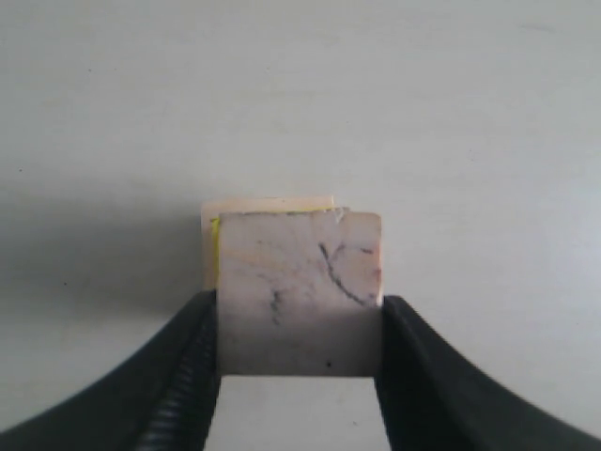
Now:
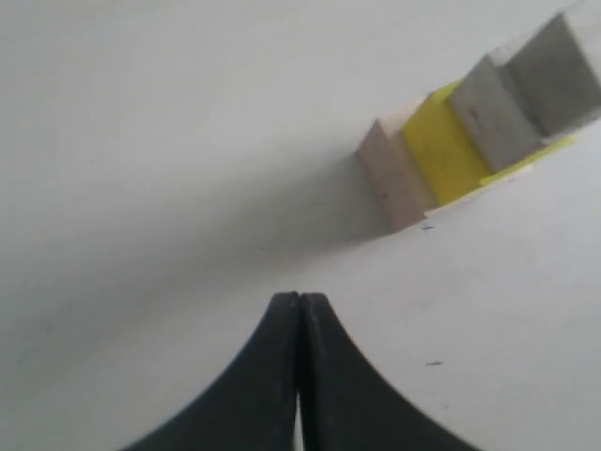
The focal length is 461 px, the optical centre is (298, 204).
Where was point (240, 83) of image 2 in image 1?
[117, 98]
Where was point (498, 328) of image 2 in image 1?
out of view
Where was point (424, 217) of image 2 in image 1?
hidden
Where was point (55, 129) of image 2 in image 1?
out of view
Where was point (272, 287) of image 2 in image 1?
[55, 331]
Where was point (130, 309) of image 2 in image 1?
out of view
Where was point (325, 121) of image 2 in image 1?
[191, 173]
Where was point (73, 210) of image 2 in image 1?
out of view
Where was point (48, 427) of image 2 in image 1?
out of view
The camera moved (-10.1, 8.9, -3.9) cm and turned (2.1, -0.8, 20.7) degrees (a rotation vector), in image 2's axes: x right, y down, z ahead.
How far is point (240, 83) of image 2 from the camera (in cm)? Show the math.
In image 1: (117, 98)
Lens distortion: small
Corrected for the turn = (117, 98) rotated by (-2.1, 0.8, -20.7) degrees = (103, 185)
Parallax in x = 103 − 240 = -137 px
Pixels from centre = 103 − 298 = -195 px
Depth = (focal length × move right − pixels from centre × move ahead) / parallax = (461 × (-10.1) − (-195) × (-3.9)) / (-137) = (-4656.1 − 760.5) / (-137) = -5416.6 / (-137) = 39.5 cm
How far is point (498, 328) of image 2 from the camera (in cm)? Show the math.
In image 1: out of view, so can't triangulate
Depth ≈ 37.0 cm
